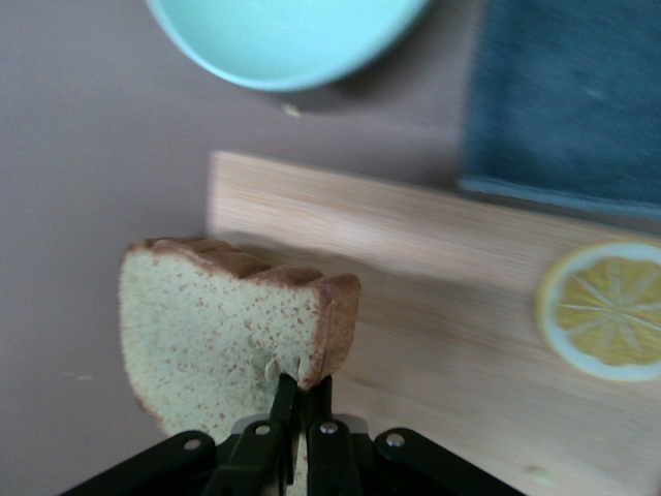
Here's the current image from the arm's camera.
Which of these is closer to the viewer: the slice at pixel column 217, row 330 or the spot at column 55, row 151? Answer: It looks like the slice at pixel column 217, row 330 is nearer.
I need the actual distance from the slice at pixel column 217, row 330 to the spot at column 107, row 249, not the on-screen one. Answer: Just about 6.6 in.
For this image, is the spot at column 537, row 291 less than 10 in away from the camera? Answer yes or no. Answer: yes
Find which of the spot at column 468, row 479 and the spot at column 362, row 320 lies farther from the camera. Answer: The more distant is the spot at column 362, row 320.
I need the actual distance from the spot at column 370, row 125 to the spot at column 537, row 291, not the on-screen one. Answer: Close to 4.2 in.
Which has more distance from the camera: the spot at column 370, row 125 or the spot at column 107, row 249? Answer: That would be the spot at column 107, row 249.
